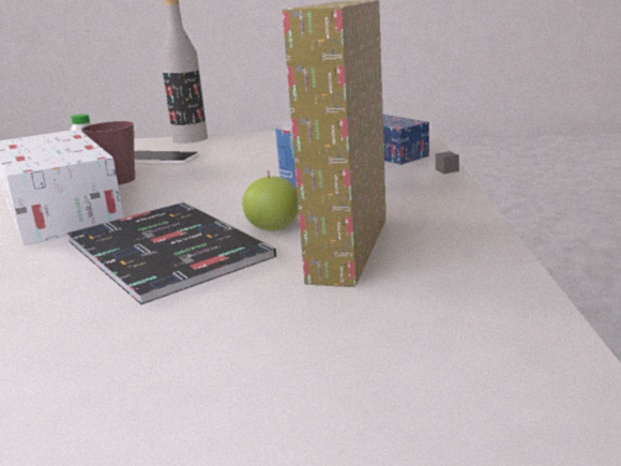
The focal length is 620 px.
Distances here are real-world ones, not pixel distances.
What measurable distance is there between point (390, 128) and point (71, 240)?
551 millimetres

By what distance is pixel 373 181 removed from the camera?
74.7cm

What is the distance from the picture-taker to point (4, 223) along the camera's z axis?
37.41 inches

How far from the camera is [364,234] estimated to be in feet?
2.322

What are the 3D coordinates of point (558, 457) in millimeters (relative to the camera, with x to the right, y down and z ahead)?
(167, 152, 416)

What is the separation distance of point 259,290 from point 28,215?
1.205ft

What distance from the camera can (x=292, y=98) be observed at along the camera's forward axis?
2.002 feet

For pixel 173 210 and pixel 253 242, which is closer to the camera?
pixel 253 242

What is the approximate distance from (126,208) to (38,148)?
0.509ft

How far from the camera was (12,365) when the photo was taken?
1.914 ft

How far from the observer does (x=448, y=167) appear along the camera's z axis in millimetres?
1027

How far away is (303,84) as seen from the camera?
0.602 m

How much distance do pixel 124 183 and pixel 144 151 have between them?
0.196m

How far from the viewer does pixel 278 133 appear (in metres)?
0.947

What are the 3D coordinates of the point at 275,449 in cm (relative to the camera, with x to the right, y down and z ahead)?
(-2.4, 15.3, 45.1)

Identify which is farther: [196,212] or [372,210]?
[196,212]

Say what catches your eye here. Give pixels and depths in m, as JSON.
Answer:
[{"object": "book", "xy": [168, 250], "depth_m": 0.776}, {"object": "box", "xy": [57, 184], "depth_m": 0.855}, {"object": "bottle", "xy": [182, 79], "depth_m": 1.312}]

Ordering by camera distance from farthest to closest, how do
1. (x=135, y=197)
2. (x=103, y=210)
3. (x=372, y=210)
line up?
1. (x=135, y=197)
2. (x=103, y=210)
3. (x=372, y=210)
